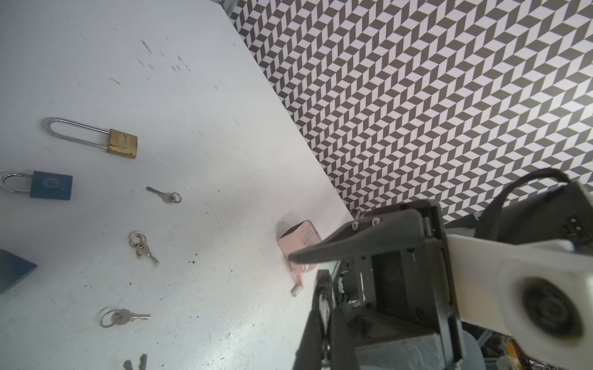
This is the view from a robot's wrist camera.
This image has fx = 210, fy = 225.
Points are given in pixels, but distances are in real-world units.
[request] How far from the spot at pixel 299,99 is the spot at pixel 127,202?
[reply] Roughly 542 mm.
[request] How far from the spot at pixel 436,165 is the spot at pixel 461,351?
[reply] Roughly 584 mm.
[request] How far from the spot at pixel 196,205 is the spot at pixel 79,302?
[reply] Roughly 147 mm.
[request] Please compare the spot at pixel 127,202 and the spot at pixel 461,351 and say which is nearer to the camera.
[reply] The spot at pixel 461,351.
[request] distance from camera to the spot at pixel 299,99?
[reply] Roughly 659 mm.
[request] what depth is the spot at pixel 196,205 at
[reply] Roughly 308 mm.
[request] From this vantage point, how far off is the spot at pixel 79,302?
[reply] Roughly 192 mm.
